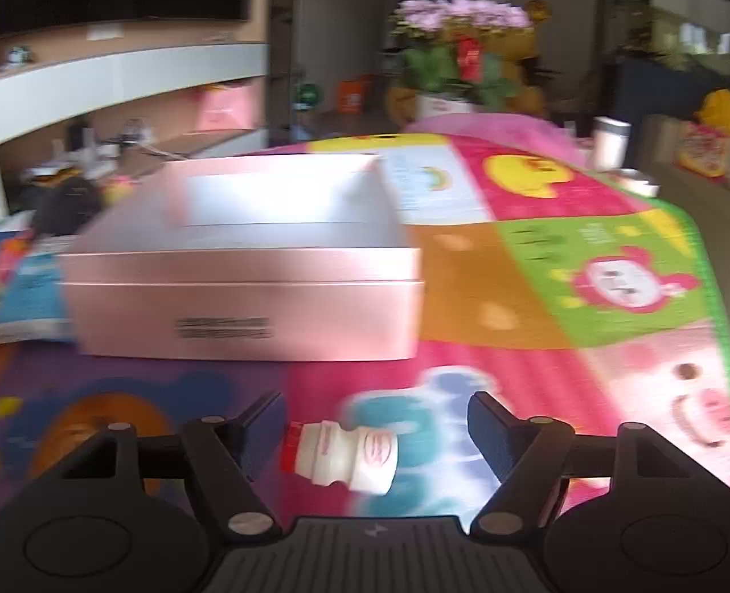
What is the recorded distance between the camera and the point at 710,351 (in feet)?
0.81

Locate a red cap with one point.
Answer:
(291, 448)

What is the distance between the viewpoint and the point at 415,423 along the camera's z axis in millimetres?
199

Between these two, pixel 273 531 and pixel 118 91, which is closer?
pixel 273 531

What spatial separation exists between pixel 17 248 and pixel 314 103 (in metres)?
2.84

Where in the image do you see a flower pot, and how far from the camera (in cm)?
[455, 62], 107.1 cm

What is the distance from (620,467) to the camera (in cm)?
6.6

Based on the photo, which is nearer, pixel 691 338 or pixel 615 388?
pixel 615 388

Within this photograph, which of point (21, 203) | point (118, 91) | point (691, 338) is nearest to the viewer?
point (691, 338)

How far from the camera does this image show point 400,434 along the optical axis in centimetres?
19.2

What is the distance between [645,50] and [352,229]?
223.3cm

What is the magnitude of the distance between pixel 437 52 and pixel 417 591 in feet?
4.19

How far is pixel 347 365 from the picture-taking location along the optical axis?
23.0cm

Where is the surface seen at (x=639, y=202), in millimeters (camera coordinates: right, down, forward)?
(343, -119, 444)

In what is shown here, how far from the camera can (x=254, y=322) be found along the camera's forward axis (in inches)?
8.37

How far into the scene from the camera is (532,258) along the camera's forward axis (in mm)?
373

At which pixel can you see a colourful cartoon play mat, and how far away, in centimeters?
(586, 268), 35.8 centimeters

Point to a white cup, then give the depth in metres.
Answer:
(612,142), 0.696 metres

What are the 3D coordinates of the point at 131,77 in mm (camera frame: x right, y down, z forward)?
(-894, -830, 1286)

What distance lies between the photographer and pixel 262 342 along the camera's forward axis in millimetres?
219

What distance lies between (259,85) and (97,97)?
3.692ft

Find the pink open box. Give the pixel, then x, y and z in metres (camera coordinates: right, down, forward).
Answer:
[250, 279], at (-0.055, -0.008, 0.201)
